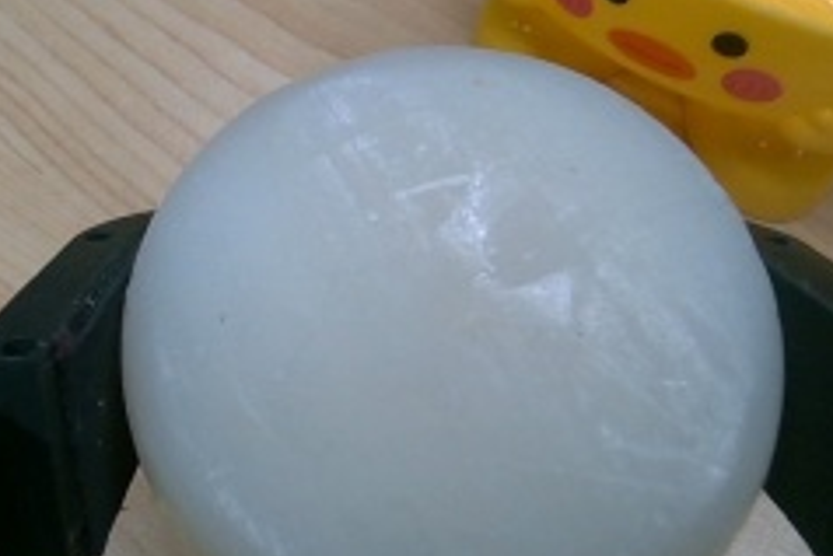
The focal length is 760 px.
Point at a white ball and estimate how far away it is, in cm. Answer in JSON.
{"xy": [453, 337], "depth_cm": 6.7}
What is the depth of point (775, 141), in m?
0.155
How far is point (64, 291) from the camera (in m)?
0.076
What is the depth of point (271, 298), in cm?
6.9
